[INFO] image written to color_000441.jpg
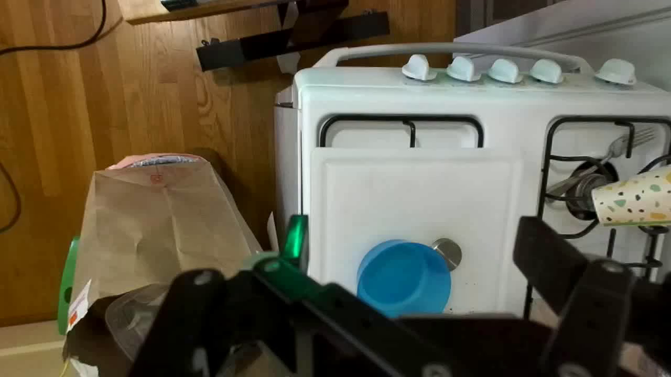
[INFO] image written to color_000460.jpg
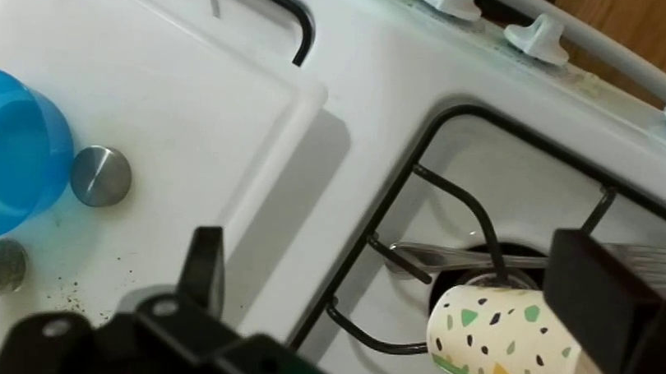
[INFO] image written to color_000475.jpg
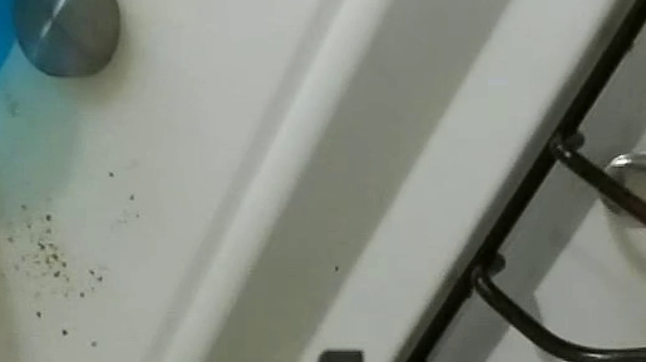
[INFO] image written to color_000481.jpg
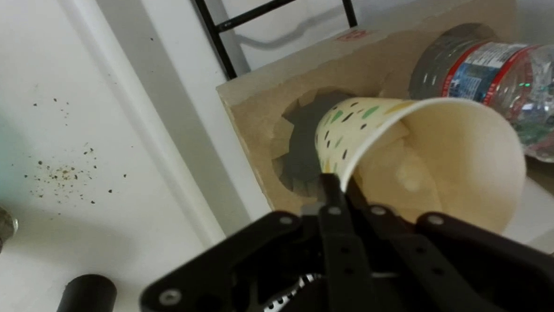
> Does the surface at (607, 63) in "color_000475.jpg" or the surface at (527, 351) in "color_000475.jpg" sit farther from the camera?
surface at (527, 351) in "color_000475.jpg"
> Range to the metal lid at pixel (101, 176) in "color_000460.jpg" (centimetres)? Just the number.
42.2
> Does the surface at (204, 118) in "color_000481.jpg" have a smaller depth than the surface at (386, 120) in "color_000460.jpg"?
Yes.
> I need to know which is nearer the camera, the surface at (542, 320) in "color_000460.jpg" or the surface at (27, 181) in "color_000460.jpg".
surface at (542, 320) in "color_000460.jpg"
